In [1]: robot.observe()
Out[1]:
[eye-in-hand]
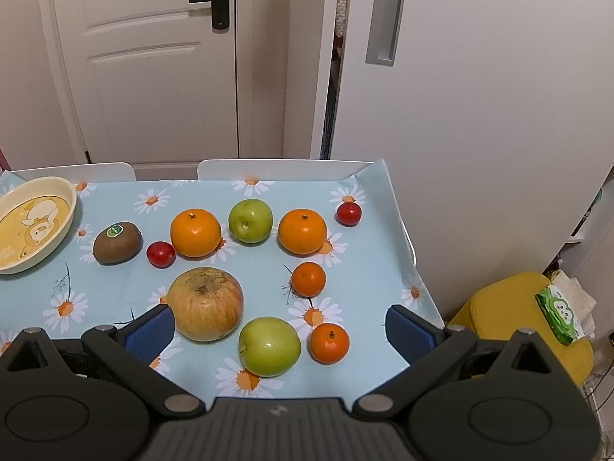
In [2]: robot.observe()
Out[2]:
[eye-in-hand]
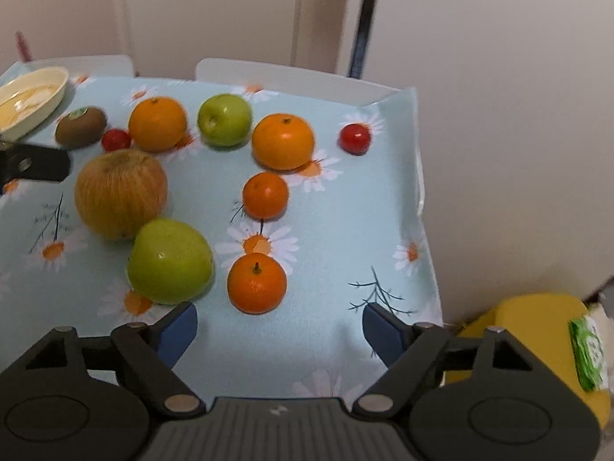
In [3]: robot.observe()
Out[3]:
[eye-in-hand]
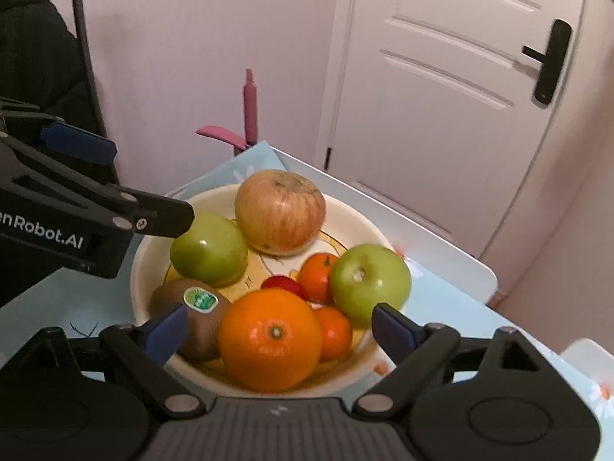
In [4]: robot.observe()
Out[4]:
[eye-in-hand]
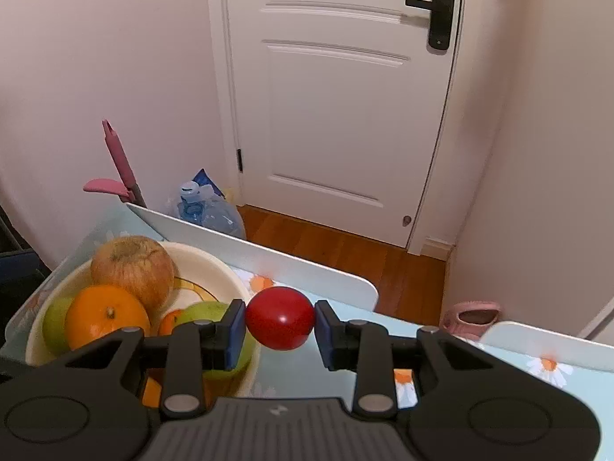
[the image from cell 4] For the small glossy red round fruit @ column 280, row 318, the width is 29 mm.
